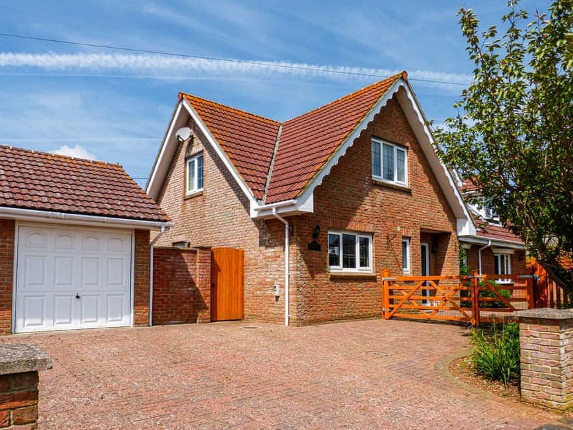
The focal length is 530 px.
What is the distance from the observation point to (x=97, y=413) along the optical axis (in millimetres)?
5961

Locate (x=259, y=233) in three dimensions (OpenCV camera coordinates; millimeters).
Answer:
(-765, 513, 14961)

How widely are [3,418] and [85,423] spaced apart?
2.28 meters

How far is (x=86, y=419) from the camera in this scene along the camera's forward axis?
18.8ft

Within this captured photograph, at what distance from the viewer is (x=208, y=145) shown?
17.3m

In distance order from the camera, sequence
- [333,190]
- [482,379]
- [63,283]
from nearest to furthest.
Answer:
1. [482,379]
2. [63,283]
3. [333,190]

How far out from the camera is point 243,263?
15453 millimetres

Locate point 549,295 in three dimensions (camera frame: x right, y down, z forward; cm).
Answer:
(767, 236, 1538)

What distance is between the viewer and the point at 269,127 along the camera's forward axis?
19.0 m

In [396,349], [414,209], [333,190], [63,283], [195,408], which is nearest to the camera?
[195,408]

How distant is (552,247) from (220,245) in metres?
9.57

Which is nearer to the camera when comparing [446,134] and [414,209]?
[446,134]

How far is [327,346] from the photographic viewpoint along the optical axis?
34.8 feet

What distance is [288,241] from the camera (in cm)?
1390

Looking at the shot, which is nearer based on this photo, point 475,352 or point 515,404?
point 515,404

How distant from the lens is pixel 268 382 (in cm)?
758

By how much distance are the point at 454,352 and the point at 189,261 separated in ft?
24.5

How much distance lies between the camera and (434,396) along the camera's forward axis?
23.0ft

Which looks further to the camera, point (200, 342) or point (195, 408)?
point (200, 342)

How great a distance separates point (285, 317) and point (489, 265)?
45.5 ft

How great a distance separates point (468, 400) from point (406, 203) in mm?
11179

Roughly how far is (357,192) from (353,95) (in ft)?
13.1

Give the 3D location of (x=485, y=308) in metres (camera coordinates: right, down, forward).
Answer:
(5.22, 2.46, 13.84)
